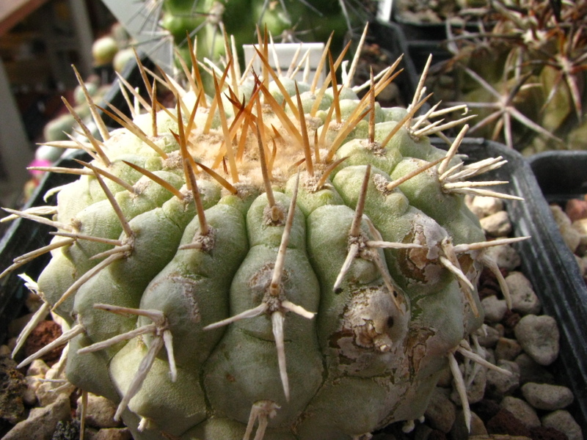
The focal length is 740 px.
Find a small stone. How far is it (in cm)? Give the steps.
Pixel: (538, 337)
Opposite edges: (526, 315), (552, 362)
Size in pixels = √((552 - 526)² + (362 - 315)²) = 54 px
Actual size ≈ 1.0 cm
Depth = focal length × actual size / size in pixels = 740 × 1.0 / 54 = 13.7 cm
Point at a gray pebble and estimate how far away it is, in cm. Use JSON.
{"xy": [547, 396], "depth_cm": 13.4}
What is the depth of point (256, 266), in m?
0.103
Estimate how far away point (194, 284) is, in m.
0.103
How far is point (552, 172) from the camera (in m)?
0.179
